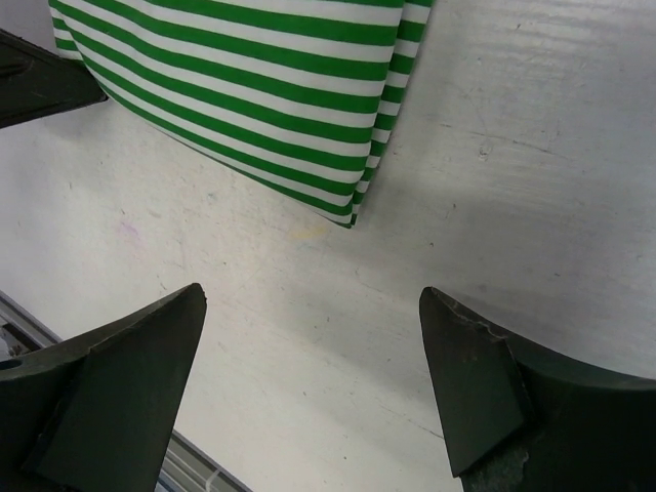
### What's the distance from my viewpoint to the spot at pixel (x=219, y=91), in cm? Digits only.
15.3

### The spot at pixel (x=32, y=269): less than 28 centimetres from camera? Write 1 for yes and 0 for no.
0

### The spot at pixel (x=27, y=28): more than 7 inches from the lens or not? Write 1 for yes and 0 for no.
1

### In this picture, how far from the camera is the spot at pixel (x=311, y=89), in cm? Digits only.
13.2

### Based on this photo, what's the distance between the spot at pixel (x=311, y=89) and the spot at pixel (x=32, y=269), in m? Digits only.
0.422

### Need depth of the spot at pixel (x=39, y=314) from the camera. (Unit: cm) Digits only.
45.5

